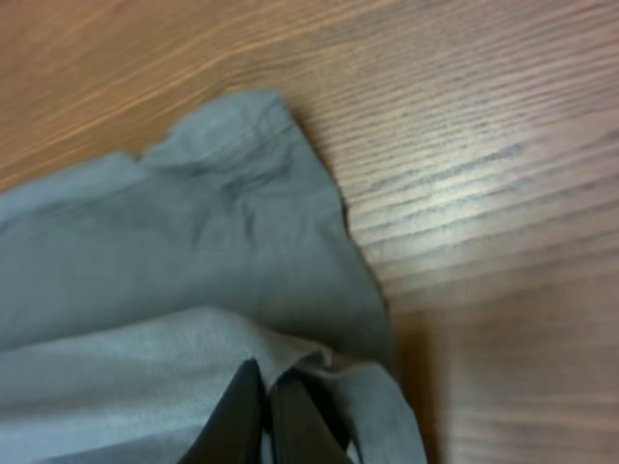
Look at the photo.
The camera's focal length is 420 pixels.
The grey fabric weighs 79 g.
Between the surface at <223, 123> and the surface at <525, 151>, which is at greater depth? The surface at <223, 123>.
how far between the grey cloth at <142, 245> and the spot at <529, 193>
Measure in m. 0.231 m.
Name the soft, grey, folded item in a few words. a piece of fabric
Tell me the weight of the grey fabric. The grey fabric weighs 79 g.
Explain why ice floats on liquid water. Ice floats because it is less dense than liquid water.
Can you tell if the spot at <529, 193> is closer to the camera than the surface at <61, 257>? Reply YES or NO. YES.
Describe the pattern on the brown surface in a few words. streaky wood grain
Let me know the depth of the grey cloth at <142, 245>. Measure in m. 0.278 m.
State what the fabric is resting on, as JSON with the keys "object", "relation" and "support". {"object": "fabric", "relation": "on", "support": "wooden surface"}
